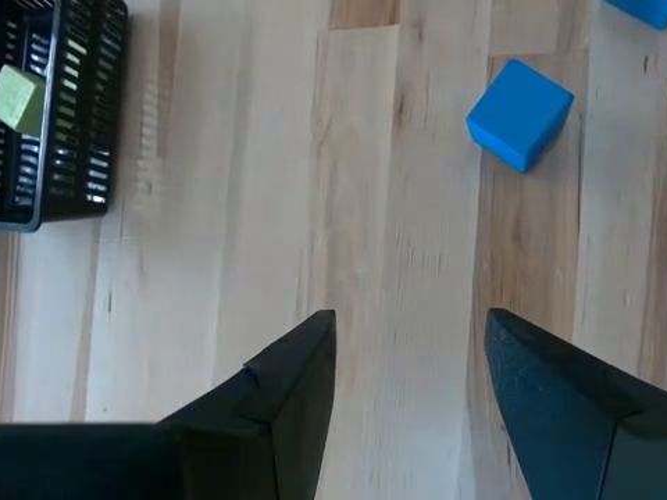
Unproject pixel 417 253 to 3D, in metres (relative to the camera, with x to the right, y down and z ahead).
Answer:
(0.040, 0.002, 0.213)

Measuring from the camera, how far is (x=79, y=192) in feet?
0.861

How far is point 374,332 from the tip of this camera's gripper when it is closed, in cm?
11.3

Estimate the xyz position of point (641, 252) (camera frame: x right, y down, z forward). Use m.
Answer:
(0.129, 0.001, 0.176)

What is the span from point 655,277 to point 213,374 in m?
0.221

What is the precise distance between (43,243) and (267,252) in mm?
162

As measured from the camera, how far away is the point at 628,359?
0.176 metres

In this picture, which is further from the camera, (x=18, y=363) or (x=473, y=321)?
(x=18, y=363)

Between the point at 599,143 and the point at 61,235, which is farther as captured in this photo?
the point at 61,235

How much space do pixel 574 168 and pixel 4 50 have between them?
35.5 centimetres

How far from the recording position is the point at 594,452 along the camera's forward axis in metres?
0.060

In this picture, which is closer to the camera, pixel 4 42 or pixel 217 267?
pixel 217 267

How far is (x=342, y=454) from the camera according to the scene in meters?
0.222

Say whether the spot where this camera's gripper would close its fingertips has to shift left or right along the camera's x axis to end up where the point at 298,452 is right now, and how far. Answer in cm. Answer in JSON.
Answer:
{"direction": "left", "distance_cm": 2.6}

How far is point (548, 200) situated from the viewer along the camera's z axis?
7.53 inches

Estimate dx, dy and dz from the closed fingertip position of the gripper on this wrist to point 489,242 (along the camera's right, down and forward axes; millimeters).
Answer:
(51, -24, 92)

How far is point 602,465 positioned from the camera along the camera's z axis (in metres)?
0.058

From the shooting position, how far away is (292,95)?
0.243 metres

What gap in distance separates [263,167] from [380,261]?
3.27 inches

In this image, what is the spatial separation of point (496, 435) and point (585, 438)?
14.9 cm

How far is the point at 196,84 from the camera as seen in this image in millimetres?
267

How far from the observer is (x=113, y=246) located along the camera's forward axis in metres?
0.283

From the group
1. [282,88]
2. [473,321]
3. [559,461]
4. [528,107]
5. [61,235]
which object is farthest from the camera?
[61,235]

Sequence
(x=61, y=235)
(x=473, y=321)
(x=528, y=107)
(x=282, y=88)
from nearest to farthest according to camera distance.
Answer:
(x=528, y=107) → (x=473, y=321) → (x=282, y=88) → (x=61, y=235)

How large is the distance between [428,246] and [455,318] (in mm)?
36

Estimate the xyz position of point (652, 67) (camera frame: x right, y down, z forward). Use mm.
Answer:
(135, -78, 178)

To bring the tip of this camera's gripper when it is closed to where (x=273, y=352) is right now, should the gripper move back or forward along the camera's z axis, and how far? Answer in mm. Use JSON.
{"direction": "back", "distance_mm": 25}
